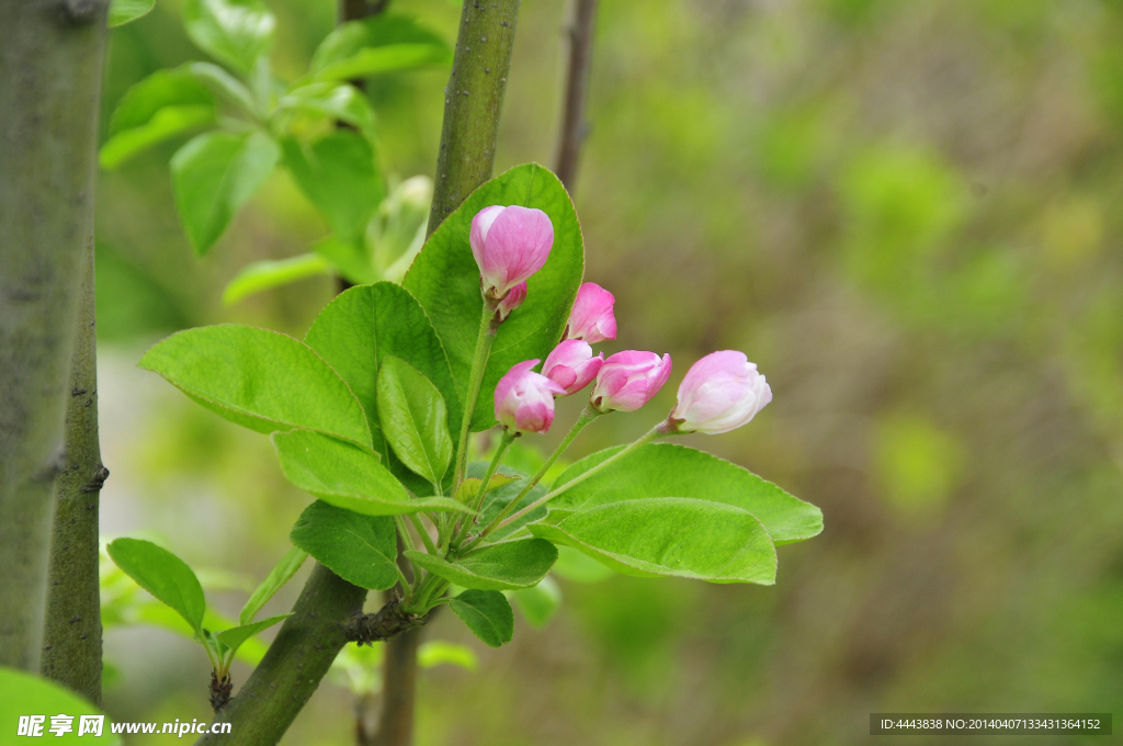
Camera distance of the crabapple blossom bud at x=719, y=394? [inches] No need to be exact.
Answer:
6 inches
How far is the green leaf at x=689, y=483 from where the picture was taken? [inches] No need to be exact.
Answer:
7 inches
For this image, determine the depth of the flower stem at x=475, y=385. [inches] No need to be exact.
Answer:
6 inches
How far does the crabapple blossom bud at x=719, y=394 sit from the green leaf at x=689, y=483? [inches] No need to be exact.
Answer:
1 inch
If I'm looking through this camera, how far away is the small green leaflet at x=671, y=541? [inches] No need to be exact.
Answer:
6 inches
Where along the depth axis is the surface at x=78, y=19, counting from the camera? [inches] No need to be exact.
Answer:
4 inches
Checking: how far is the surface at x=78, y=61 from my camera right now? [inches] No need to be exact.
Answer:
4 inches
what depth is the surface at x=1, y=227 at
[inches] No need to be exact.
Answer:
4 inches
